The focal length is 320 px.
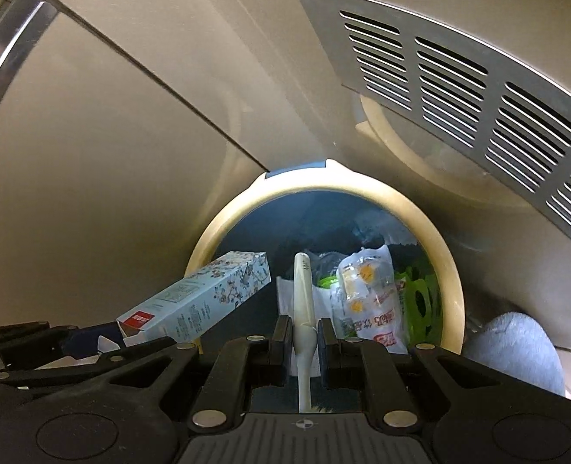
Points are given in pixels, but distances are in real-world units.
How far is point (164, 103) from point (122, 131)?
39 mm

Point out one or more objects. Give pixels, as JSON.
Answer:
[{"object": "white stick", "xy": [303, 297]}]

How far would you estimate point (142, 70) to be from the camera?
197 mm

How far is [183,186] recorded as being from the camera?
295 mm

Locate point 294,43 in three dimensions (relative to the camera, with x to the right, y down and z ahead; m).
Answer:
(0.005, -0.149, 0.227)

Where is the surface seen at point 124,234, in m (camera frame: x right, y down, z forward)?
(-0.148, 0.001, 0.273)

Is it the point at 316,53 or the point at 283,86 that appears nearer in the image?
the point at 316,53

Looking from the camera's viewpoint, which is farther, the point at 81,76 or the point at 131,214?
the point at 131,214

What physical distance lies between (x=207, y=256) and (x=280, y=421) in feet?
0.97

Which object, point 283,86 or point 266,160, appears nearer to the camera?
point 283,86

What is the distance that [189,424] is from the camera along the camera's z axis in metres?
0.05

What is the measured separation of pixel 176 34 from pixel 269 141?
16.5cm

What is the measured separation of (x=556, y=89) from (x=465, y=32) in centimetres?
4.5

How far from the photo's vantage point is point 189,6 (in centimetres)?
18.7

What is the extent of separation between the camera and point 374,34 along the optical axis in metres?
0.15

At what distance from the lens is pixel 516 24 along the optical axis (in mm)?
78

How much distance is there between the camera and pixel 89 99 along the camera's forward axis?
18.0cm

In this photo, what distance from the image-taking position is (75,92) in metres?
0.17
